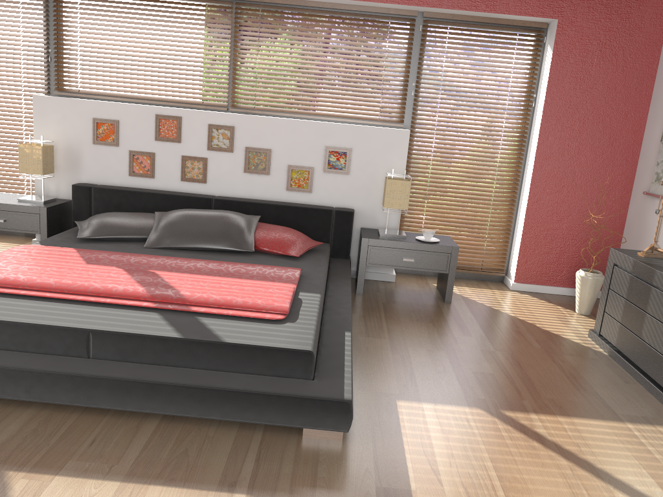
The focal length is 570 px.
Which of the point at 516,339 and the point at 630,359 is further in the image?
the point at 516,339

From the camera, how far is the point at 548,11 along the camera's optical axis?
13.9 ft

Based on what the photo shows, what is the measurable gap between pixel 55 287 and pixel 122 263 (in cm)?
57

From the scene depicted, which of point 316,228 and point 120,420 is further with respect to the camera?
point 316,228

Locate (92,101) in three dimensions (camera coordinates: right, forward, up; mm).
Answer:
(-1829, 4391, 1121)

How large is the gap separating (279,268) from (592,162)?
8.89ft

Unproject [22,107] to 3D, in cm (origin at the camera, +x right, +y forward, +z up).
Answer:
(-252, 470, 116)

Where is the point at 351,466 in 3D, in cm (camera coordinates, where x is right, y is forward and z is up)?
(7, 211, -80)

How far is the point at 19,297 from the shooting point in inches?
103

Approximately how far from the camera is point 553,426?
8.35 ft

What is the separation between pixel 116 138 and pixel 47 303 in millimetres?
2184

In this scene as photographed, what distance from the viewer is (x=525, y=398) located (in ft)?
9.13

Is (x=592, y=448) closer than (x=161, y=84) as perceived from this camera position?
Yes

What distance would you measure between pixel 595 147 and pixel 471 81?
109 centimetres

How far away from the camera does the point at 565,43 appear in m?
4.29

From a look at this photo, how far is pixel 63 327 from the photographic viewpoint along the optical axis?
2344mm

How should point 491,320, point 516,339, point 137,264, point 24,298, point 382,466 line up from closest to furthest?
point 382,466, point 24,298, point 137,264, point 516,339, point 491,320

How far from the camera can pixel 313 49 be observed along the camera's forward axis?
4.52 meters

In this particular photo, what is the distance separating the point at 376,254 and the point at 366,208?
0.52 m

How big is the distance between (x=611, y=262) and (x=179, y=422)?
274 centimetres

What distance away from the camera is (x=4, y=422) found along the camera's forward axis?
2178 millimetres

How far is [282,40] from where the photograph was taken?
14.9 feet

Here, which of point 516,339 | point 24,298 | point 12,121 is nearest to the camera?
point 24,298
